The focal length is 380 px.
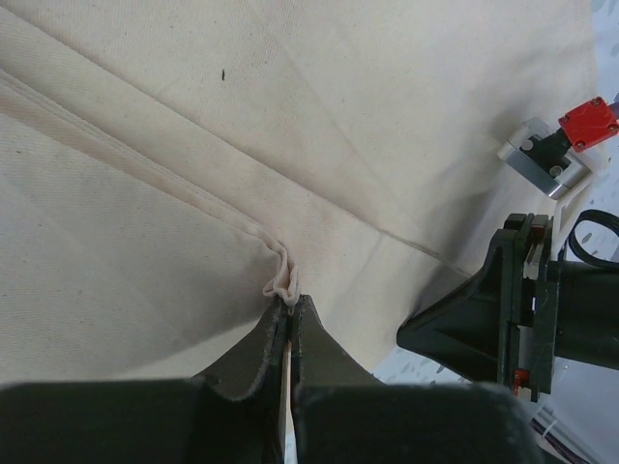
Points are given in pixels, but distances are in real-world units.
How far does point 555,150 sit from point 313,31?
0.14m

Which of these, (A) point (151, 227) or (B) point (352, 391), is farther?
(A) point (151, 227)

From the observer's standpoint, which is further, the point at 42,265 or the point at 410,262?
the point at 410,262

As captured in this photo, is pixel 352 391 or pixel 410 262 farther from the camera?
pixel 410 262

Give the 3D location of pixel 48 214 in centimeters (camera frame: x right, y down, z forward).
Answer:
(-8.4, -0.7, 11.7)

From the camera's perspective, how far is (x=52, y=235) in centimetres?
12.0

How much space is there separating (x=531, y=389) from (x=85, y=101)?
0.829 feet

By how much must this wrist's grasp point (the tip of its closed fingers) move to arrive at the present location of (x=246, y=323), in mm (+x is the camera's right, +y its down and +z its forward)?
(-24, 16, 26)

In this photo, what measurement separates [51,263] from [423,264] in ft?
0.70

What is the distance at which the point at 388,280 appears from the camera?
246mm

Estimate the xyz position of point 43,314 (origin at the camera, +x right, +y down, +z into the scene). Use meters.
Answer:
(-0.093, 0.027, 0.127)

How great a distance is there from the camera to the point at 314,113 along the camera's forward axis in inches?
6.37

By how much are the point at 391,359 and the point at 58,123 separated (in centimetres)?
28.7

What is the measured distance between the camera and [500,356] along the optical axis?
0.737ft

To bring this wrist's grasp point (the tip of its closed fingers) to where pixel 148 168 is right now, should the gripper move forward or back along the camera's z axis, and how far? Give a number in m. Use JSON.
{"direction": "back", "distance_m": 0.019}

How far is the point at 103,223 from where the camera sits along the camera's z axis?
0.414 feet

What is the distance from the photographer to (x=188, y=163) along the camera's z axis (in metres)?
0.14

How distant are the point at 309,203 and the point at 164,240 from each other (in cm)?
6.6

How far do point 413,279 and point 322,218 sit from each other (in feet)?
0.37

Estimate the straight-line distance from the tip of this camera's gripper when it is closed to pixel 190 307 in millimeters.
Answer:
46

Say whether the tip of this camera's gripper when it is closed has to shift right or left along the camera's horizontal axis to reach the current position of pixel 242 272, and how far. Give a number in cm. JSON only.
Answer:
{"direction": "left", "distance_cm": 2.3}

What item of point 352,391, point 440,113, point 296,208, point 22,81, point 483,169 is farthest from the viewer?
point 483,169

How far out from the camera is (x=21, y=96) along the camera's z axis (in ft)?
0.34

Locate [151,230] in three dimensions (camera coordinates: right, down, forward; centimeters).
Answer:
(-5.9, -0.2, 13.5)

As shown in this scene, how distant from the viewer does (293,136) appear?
0.16 meters

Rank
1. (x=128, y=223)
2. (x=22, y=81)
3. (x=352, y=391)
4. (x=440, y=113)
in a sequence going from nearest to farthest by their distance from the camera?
1. (x=352, y=391)
2. (x=22, y=81)
3. (x=128, y=223)
4. (x=440, y=113)

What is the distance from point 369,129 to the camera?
18.3cm
